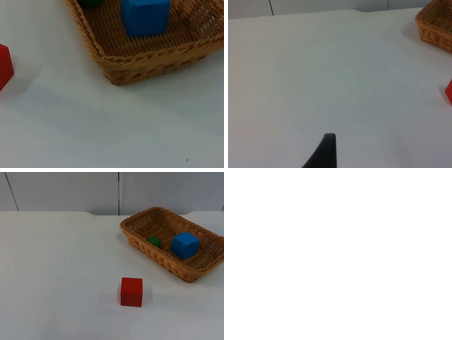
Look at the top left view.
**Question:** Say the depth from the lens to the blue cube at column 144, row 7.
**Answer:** Around 0.514 metres.

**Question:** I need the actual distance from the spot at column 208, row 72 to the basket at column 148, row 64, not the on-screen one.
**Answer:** Around 0.112 metres.

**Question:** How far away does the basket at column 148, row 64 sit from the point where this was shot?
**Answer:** Around 0.459 metres.

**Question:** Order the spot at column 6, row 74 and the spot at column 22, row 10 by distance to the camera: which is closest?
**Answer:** The spot at column 6, row 74.

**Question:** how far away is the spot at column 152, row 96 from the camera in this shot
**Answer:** Around 0.506 metres.

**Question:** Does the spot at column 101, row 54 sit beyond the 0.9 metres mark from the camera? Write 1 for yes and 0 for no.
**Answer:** 0

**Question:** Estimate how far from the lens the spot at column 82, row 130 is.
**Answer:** Around 0.470 metres.

